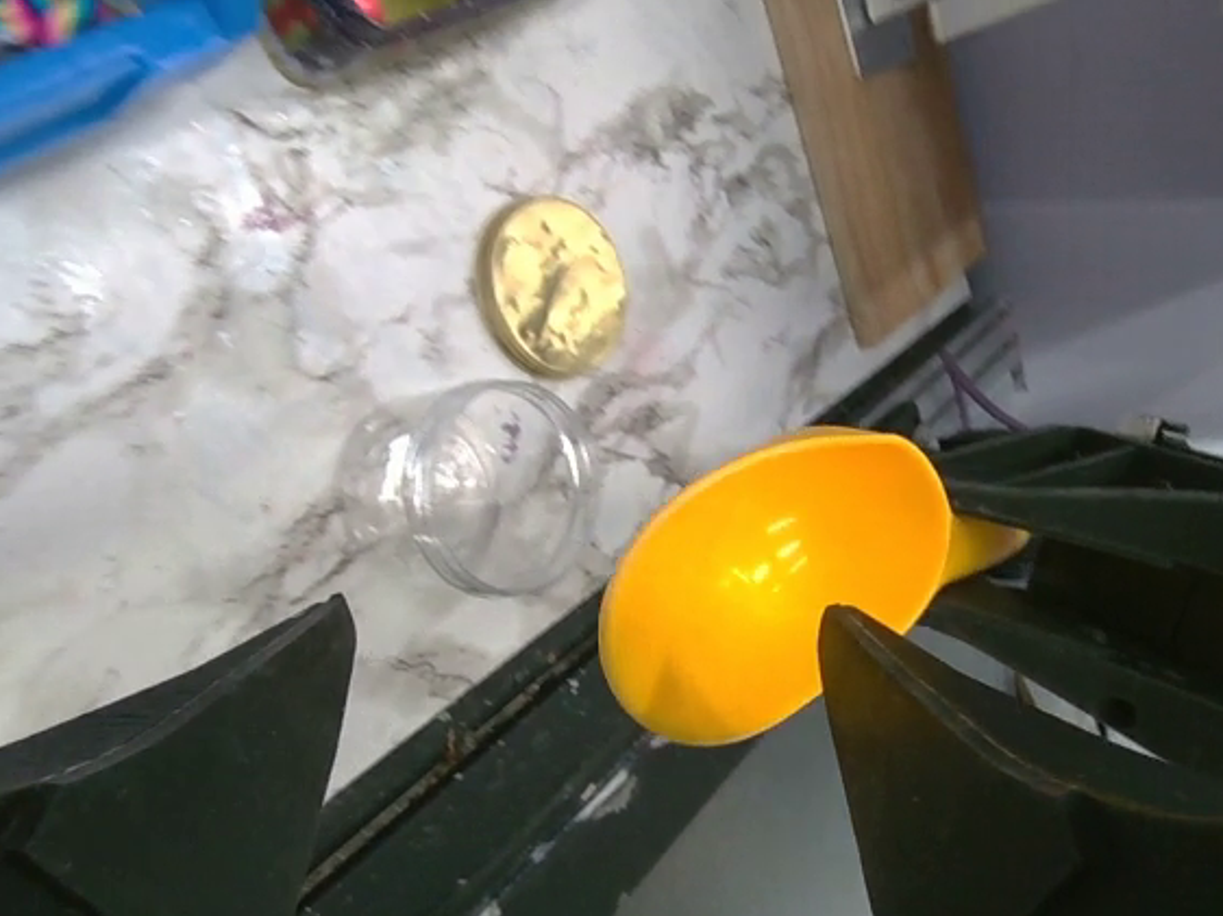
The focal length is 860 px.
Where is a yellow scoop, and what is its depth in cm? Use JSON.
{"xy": [830, 516], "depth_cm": 19.4}
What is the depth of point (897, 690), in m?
0.11
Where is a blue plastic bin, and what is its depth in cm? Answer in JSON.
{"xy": [38, 101], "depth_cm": 21.8}
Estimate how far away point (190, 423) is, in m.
0.30
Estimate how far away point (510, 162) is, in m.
0.39
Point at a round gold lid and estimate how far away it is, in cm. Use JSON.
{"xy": [551, 277], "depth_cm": 39.7}
